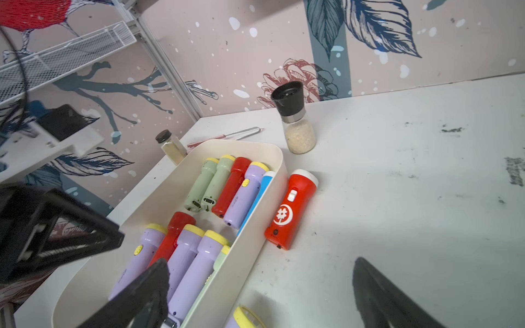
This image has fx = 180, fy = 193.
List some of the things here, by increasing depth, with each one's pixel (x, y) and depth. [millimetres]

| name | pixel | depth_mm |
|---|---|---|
| purple flashlight | [210, 245] | 276 |
| red flashlight | [303, 184] | 292 |
| purple flashlight | [189, 240] | 302 |
| white plastic bin | [90, 289] | 302 |
| purple flashlight | [238, 210] | 311 |
| red flashlight | [168, 245] | 319 |
| small glass spice jar | [288, 99] | 323 |
| red flashlight | [240, 164] | 384 |
| white metal rack | [42, 68] | 447 |
| small glass spice jar | [172, 146] | 525 |

